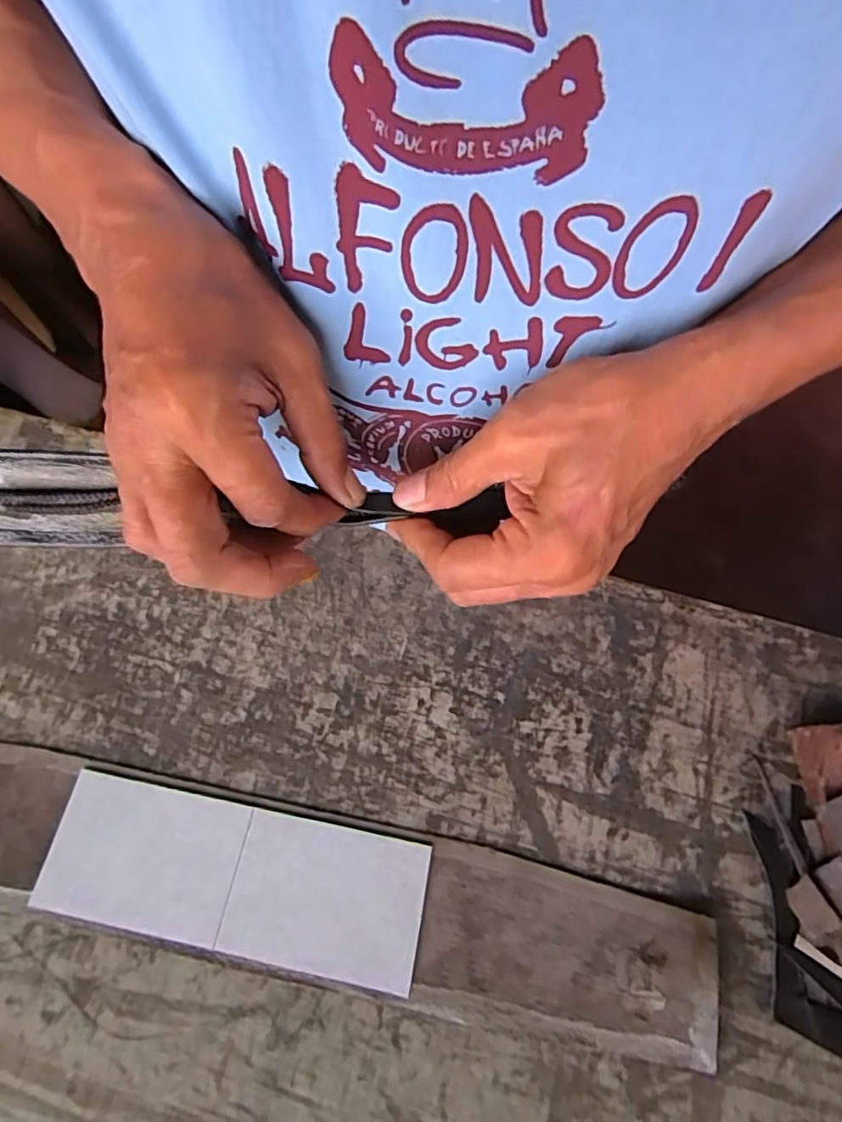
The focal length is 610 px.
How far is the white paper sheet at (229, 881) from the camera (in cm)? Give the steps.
Edges: (52, 838), (420, 925)
Actual span ≈ 24.8 cm
Span in the image = √((420 - 52)² + (925 - 838)²) = 378 px
Distance from the camera = focal length × actual span / span in the image = 610 × 24.8 / 378 = 40.0 cm
